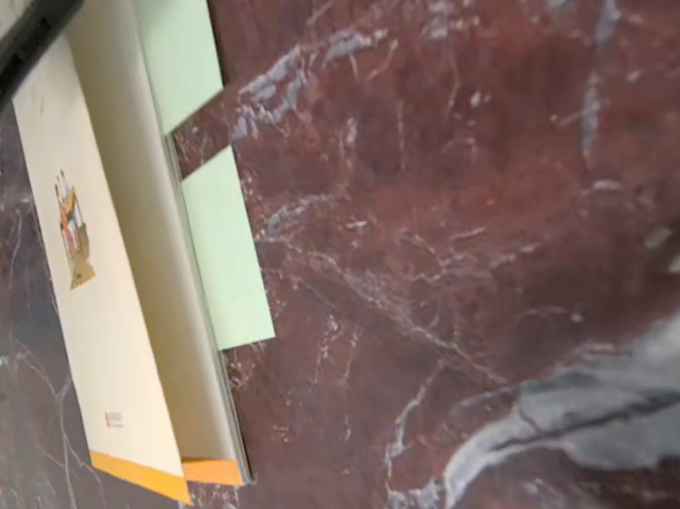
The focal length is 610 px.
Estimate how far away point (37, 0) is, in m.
0.174
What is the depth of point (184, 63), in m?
0.181
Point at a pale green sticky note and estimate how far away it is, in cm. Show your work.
Position in the image: (231, 274)
Edge pixels: (205, 164), (246, 343)
Apparent size = sqrt((246 - 205)^2 + (343 - 164)^2) = 184 px
Actual size: about 5.1 cm
Distance from the camera = focal length * actual size / apparent size = 610 * 5.1 / 184 = 16.9 cm
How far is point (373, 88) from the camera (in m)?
0.125
